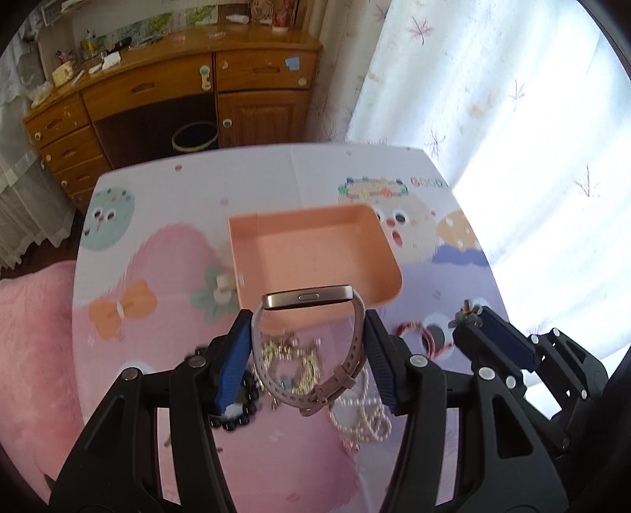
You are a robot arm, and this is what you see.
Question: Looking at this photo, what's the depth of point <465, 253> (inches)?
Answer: 13.9 inches

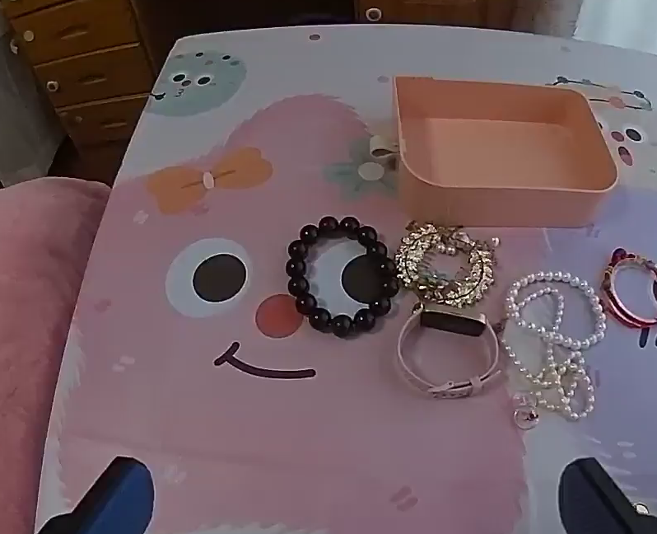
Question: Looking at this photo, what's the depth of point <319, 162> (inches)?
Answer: 17.0 inches

